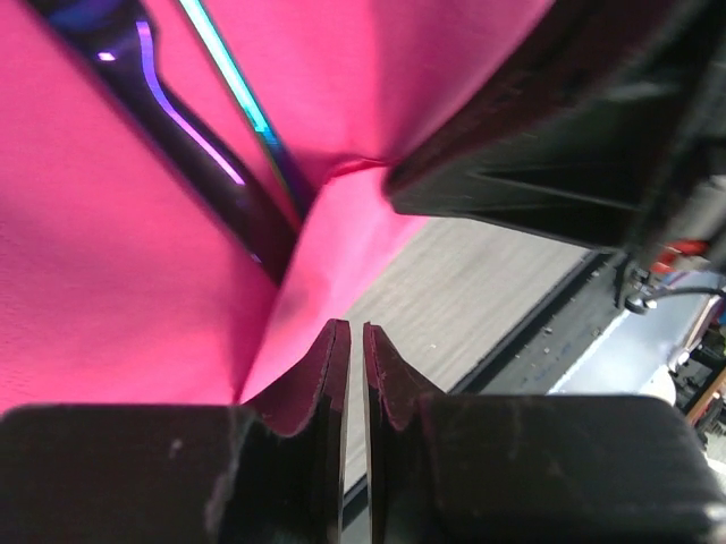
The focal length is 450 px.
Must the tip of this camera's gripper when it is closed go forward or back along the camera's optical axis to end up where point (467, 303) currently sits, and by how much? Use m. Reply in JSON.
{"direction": "forward", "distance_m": 0.106}

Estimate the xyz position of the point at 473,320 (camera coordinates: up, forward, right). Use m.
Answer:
(-0.028, 0.270, 0.066)

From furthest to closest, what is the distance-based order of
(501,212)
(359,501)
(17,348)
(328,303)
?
(359,501) > (328,303) > (501,212) > (17,348)

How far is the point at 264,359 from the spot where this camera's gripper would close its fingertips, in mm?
42

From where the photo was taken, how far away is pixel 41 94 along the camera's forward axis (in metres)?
0.10

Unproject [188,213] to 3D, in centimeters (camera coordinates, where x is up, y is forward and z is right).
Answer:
(1.8, 13.0, -5.1)

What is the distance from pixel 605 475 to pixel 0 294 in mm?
134

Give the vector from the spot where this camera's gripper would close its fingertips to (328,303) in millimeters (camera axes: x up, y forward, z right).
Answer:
(7, 27, -11)

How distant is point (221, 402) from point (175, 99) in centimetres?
11.8

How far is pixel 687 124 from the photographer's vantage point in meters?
0.09

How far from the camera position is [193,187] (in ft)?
0.42

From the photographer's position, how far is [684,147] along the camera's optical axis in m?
0.10

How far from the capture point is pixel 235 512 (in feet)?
0.11

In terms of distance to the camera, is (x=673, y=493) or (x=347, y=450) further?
(x=347, y=450)

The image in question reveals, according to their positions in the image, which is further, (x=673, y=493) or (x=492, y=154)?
(x=492, y=154)

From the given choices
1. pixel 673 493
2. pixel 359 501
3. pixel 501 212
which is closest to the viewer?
pixel 673 493

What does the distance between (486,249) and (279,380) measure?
0.565ft

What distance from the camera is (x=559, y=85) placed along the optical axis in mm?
103

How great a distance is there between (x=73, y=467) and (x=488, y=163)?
127mm

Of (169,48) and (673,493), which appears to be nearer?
(673,493)

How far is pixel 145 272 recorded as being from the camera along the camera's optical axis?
0.13 meters

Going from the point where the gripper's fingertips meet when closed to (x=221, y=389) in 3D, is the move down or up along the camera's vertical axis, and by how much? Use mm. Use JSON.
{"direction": "down", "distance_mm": 26}

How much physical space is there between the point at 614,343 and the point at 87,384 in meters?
0.52

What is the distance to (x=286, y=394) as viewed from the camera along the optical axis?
8.5 cm

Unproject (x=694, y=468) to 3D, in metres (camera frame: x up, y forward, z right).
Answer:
(-0.014, 0.031, 0.023)

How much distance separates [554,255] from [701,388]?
2911 mm

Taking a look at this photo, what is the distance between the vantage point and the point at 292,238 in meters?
0.16
